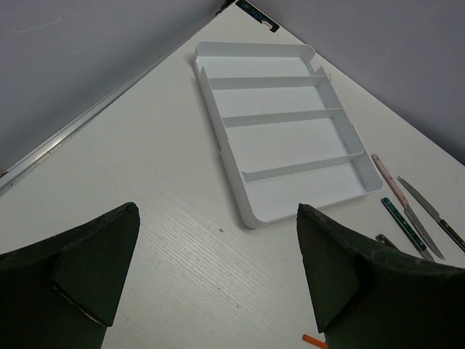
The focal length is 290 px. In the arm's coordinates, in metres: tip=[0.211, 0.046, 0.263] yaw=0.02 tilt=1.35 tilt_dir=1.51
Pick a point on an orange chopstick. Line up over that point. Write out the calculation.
Orange chopstick: pixel (306, 337)
Where the gripper would land: (154, 271)
Gap right in the picture ≈ 0.214 m
Gap up in the picture ≈ -0.078 m
Picture right, in the arm's axes = (cos(yaw), sin(yaw)) = (cos(0.02), sin(0.02)) = (1.000, 0.020)
Picture up, in the arm's axes = (-sin(yaw), cos(yaw)) = (-0.020, 1.000)
Move = gap right × picture right + gap up × picture up = 0.214 × (1.000, 0.020) + (-0.078) × (-0.020, 1.000) = (0.216, -0.074) m
Target = tip + move = (0.211, 0.046) + (0.216, -0.074) = (0.427, -0.028) m
Distance to move = √(0.216² + (-0.074)²) = 0.228 m
Lined up before the move (within 0.02 m)? 0.228 ≥ 0.02, so no
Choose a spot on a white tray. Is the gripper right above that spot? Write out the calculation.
White tray: pixel (293, 149)
Where the gripper would land: (154, 271)
Gap right in the picture ≈ 0.217 m
Gap up in the picture ≈ 0.222 m
Picture right, in the arm's axes = (cos(yaw), sin(yaw)) = (cos(0.02), sin(0.02)) = (1.000, 0.020)
Picture up, in the arm's axes = (-sin(yaw), cos(yaw)) = (-0.020, 1.000)
Move = gap right × picture right + gap up × picture up = 0.217 × (1.000, 0.020) + 0.222 × (-0.020, 1.000) = (0.213, 0.226) m
Target = tip + move = (0.211, 0.046) + (0.213, 0.226) = (0.424, 0.272) m
Distance to move = √(0.213² + 0.226²) = 0.311 m
Lined up (within 0.02 m)? 0.311 ≥ 0.02, so no
